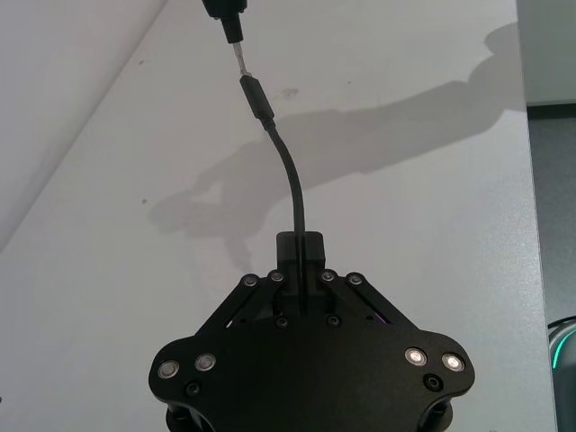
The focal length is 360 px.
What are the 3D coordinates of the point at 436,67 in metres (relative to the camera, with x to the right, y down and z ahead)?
(0.154, -0.155, 0.364)

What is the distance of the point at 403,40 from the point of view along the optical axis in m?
0.404

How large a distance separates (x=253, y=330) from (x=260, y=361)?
0.012 metres

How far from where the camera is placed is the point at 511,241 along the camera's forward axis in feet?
0.823

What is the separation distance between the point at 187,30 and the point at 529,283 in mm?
603

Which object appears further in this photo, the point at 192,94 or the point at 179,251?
the point at 192,94

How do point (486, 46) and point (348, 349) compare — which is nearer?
point (348, 349)

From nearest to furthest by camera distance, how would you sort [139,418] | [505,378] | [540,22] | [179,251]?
[505,378]
[139,418]
[179,251]
[540,22]

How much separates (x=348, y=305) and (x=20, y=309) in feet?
1.178

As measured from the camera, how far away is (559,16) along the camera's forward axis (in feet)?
3.264

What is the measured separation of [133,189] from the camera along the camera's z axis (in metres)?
0.399

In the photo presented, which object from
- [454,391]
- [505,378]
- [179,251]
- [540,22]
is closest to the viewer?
[454,391]

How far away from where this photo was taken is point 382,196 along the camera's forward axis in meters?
0.299

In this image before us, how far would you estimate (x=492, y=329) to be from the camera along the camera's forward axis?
0.225m

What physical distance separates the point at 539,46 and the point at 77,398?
1.402 m

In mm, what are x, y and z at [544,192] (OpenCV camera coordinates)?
(820, -81, 1119)

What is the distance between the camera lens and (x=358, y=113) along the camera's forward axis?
358 mm

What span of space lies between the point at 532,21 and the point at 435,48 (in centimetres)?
93.2

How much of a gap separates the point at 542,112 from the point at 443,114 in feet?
4.254

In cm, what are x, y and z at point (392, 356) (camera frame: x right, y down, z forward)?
(3.3, 4.4, 11.0)

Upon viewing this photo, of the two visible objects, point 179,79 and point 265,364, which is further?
point 179,79

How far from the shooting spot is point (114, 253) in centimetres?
35.4

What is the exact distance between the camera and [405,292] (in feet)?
0.829
